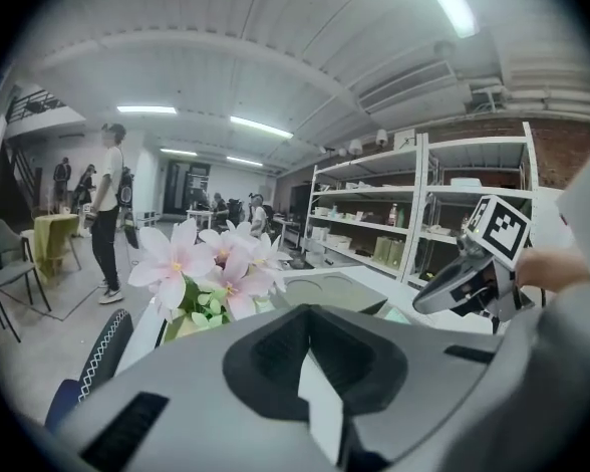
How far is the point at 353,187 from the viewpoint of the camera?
201.7cm

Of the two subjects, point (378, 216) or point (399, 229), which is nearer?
point (399, 229)

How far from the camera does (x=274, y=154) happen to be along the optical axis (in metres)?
4.565

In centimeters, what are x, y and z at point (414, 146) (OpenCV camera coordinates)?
(118.6, -89.9, 111.8)

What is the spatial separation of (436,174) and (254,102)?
3.092 meters

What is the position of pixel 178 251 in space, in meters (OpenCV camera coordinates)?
(-0.094, 0.013, 0.107)

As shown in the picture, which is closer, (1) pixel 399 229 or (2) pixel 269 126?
(1) pixel 399 229

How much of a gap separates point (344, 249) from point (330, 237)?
0.307 metres

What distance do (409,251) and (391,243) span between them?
212 millimetres

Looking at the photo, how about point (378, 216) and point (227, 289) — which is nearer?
point (227, 289)

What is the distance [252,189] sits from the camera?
540.3cm

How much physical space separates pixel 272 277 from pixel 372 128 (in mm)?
3407

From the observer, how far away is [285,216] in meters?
4.773

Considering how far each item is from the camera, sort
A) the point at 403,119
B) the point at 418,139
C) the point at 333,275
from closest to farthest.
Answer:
the point at 333,275 < the point at 418,139 < the point at 403,119

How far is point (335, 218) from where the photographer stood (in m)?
2.185

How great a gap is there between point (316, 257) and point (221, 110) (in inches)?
136.13

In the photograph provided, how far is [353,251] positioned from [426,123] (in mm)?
2076

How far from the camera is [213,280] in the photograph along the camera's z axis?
0.116 metres

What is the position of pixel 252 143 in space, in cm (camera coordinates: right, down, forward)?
(-124.0, -263.1, 385.0)

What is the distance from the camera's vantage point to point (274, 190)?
586.7 cm

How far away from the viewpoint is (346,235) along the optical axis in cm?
277.7

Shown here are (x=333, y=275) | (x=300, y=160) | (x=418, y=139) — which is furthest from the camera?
(x=300, y=160)

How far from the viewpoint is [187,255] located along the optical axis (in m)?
0.111
